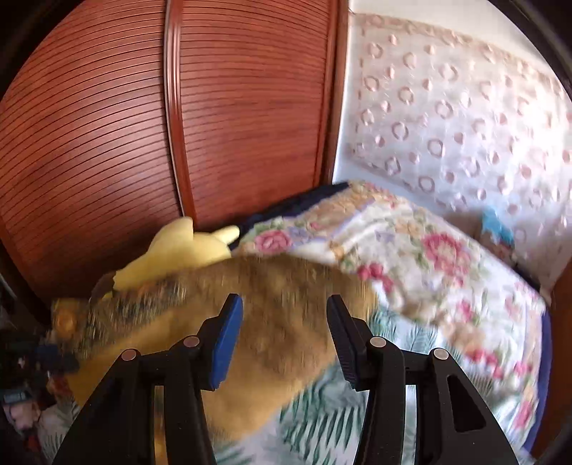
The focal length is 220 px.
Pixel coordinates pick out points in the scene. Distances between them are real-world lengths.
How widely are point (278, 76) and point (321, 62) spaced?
0.286m

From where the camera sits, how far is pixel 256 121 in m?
0.738

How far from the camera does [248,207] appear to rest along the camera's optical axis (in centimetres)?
95.0

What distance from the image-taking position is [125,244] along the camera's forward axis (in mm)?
598

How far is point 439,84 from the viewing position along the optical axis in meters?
0.660

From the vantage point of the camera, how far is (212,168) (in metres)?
0.723

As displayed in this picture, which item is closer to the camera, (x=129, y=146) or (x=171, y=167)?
(x=129, y=146)

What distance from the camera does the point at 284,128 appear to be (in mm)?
849

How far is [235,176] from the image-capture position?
0.812 meters

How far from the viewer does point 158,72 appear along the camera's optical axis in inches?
15.56

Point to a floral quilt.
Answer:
[411,258]

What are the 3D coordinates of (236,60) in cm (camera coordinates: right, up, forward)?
(-15.8, 60.3, 52.8)

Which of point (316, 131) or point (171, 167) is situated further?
point (316, 131)

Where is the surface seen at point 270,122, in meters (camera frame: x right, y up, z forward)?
(-0.056, 0.481, 0.785)

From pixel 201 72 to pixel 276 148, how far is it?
1.543ft

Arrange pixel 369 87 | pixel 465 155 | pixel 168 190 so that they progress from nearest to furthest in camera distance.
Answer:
pixel 168 190
pixel 465 155
pixel 369 87

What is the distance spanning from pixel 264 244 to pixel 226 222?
0.303m

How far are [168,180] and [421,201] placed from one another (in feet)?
4.149
